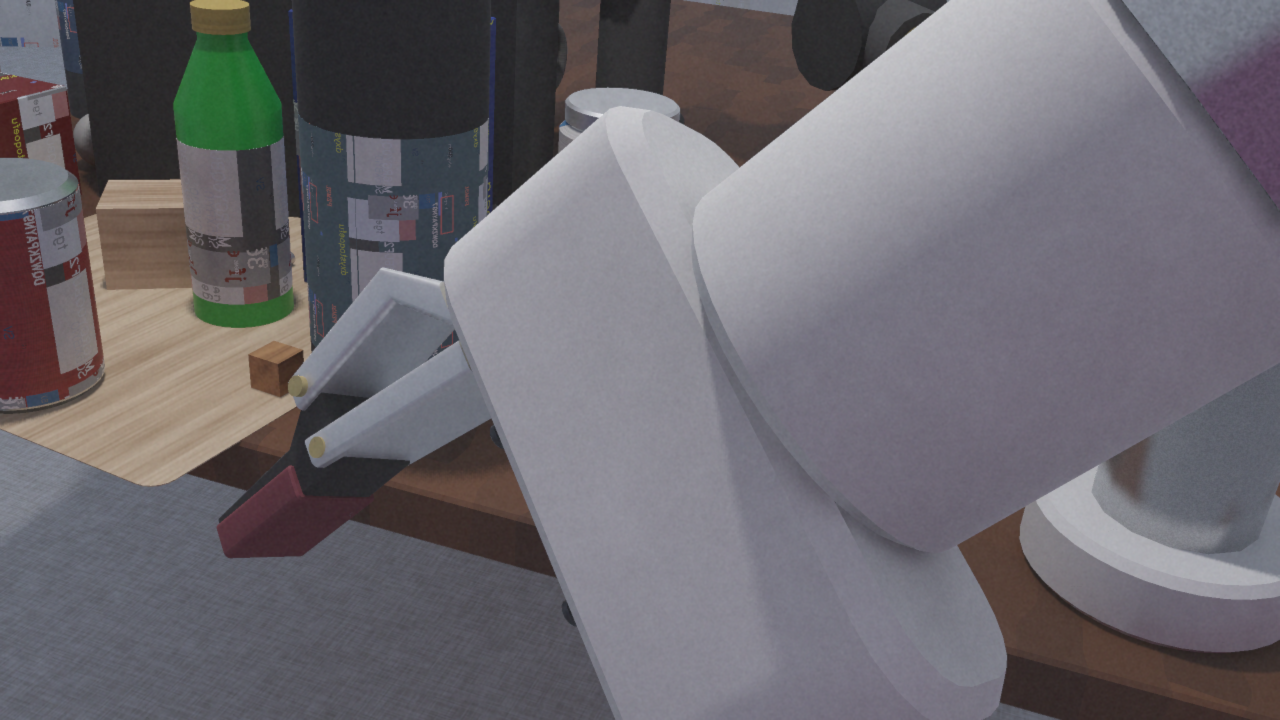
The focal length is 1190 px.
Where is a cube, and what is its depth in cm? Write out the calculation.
Pixel: (143, 235)
Opposite edges: (136, 180), (148, 288)
Apparent size = √((148 − 136)² + (288 − 180)²) = 109 px
True size ≈ 6.9 cm
Depth = focal length × true size ÷ apparent size = 1190 × 6.9 ÷ 109 = 75.3 cm
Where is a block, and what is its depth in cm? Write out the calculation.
Pixel: (274, 367)
Opposite edges: (264, 391), (280, 343)
Apparent size = √((280 − 264)² + (391 − 343)²) = 51 px
True size ≈ 2.7 cm
Depth = focal length × true size ÷ apparent size = 1190 × 2.7 ÷ 51 = 63.0 cm
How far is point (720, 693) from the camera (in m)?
0.174
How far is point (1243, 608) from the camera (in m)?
0.479
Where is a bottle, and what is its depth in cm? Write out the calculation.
Pixel: (233, 174)
Opposite edges: (179, 166), (284, 159)
Apparent size = √((284 − 179)² + (166 − 159)²) = 105 px
True size ≈ 5.6 cm
Depth = focal length × true size ÷ apparent size = 1190 × 5.6 ÷ 105 = 63.5 cm
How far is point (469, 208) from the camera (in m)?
0.559
